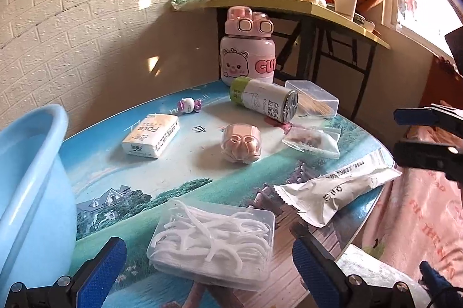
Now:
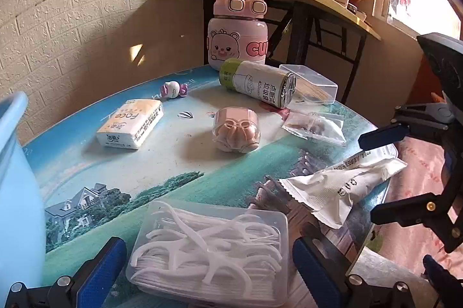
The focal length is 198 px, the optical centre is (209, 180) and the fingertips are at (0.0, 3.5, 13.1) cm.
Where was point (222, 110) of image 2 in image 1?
[230, 126]
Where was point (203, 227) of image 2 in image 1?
[208, 220]
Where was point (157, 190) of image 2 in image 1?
[173, 192]
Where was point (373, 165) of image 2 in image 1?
[364, 174]
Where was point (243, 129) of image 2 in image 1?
[246, 144]
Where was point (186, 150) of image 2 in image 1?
[199, 160]
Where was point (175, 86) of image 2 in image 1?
[190, 103]
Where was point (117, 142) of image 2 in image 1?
[140, 151]
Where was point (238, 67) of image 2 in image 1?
[246, 86]
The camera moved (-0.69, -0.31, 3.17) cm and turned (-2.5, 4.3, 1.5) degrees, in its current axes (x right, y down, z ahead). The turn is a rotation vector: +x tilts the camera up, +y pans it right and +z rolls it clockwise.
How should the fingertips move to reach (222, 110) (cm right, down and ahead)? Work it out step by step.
Match in image 1: (230, 126)
Lens distortion: small
Without the rotation = (230, 126) rotated by (2.5, -4.3, -1.5) degrees = (214, 117)
Disparity in x = 214 - 222 = -8 px, too small to triangulate
Depth by eye ≈ 16.7 cm
Right of the camera ≈ 1.2 cm
Down from the camera ≈ -6.2 cm
From the fingertips = (right, down, depth) - fingertips = (1.2, -6.2, 16.7) - (0.0, 3.5, 13.1) = (1.2, -9.7, 3.6) cm
If I closed now, would that point be between the fingertips? no
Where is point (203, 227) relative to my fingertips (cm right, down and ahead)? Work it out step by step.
Match in image 1: (208, 220)
Lens distortion: small
Without the rotation = (208, 220) rotated by (2.5, -4.3, -1.5) degrees = (194, 211)
Disparity in y = 211 - 227 = -16 px
Pixels from centre = 211 - 180 = 31 px
Depth = (focal length × move down - pixels from centre × move ahead) / disparity = (198 × (-0.31) - 31 × 3.17) / (-16) = (-61.38 - 98.27) / (-16) = -159.65 / (-16) = 10.0 cm
Right of the camera = (x - centre x) × depth / focal length = (203 - 209) × 10.0 / 198 = -0.3 cm
Down from the camera = (y - centre y) × depth / focal length = (227 - 180) × 10.0 / 198 = 2.4 cm
From the fingertips = (right, down, depth) - fingertips = (-0.3, 2.4, 10.0) - (0.0, 3.5, 13.1) = (-0.3, -1.1, -3.1) cm
If I closed now, would that point be between the fingertips? no
